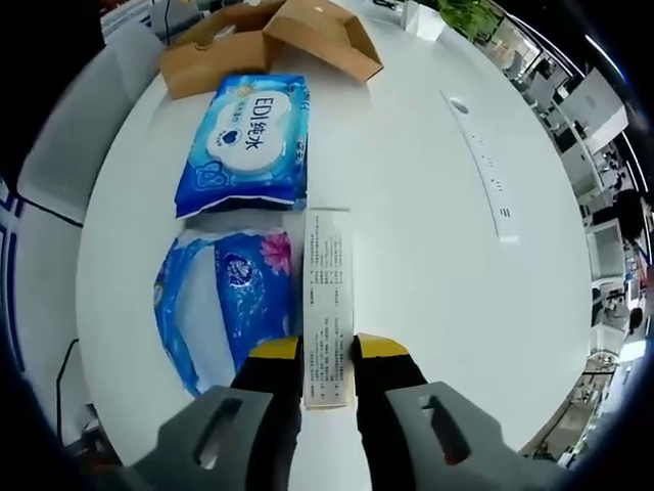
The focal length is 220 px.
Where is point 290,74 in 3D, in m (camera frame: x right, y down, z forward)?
(-0.056, -0.252, 0.249)

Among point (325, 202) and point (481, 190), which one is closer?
point (325, 202)

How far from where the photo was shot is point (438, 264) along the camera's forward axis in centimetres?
19.3

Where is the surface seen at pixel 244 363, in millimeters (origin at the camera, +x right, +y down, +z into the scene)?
(-35, 51, 75)

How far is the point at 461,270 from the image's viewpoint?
195mm

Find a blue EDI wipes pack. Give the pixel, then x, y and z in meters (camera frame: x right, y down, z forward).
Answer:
(246, 138), at (-0.071, -0.090, 0.163)

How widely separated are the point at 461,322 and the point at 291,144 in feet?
0.769

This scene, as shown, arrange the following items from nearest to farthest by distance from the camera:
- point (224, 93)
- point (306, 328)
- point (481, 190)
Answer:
point (306, 328)
point (224, 93)
point (481, 190)

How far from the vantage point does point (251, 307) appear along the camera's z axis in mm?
115

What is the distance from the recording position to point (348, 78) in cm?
25.8

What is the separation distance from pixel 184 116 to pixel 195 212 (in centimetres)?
19.4

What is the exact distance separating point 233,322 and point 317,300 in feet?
0.164

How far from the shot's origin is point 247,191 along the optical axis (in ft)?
0.481

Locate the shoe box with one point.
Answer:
(262, 41)

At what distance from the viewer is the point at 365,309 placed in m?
0.174

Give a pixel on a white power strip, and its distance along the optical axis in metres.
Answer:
(480, 170), 0.241 metres

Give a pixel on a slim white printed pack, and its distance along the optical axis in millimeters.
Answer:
[327, 298], 113 millimeters

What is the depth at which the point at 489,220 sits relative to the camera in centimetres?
21.9

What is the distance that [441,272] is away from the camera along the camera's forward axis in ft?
0.628

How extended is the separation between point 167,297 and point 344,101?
0.934 feet

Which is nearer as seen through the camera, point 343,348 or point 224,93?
point 343,348
